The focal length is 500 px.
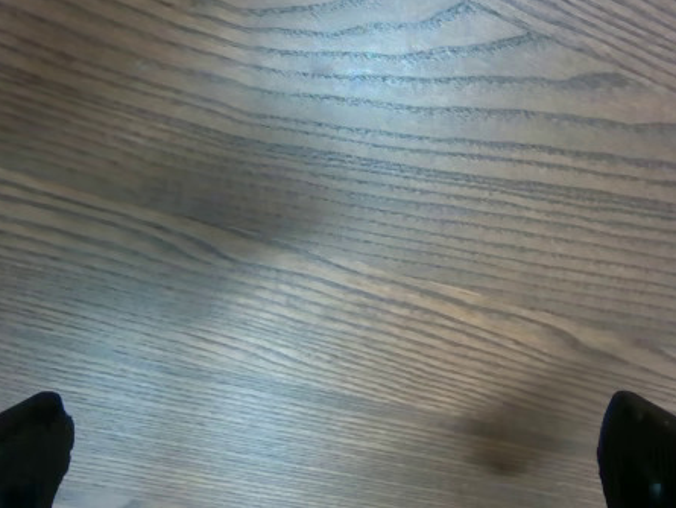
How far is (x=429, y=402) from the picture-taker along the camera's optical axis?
27.6 cm

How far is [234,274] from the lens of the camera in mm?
227

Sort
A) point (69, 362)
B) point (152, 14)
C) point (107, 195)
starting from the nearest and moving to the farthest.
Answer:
point (152, 14) → point (107, 195) → point (69, 362)

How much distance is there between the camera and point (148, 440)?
25.1 cm

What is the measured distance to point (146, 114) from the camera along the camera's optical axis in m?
0.195

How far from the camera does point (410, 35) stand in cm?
20.4

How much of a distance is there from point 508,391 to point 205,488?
0.177 metres

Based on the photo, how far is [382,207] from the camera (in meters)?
0.229

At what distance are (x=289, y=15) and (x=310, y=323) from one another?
0.138m

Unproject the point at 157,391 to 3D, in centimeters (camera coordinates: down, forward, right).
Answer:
(6.9, 24.2, -9.0)

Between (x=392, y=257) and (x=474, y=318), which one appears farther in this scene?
(x=474, y=318)

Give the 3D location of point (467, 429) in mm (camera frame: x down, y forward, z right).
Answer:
(101, 288, 74)

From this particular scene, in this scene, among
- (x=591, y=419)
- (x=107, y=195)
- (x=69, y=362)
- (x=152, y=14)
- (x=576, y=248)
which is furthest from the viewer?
(x=576, y=248)

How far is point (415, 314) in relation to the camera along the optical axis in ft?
0.830

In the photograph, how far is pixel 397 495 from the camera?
29.8cm

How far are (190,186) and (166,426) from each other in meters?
0.128

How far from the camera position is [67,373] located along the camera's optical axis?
0.229 m

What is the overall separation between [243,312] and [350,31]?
0.133 metres

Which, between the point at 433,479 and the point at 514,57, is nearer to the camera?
the point at 514,57

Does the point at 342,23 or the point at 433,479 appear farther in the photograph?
the point at 433,479

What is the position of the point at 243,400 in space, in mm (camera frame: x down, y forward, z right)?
(76, 253, -49)

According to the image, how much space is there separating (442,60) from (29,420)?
196mm

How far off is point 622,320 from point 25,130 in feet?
1.011
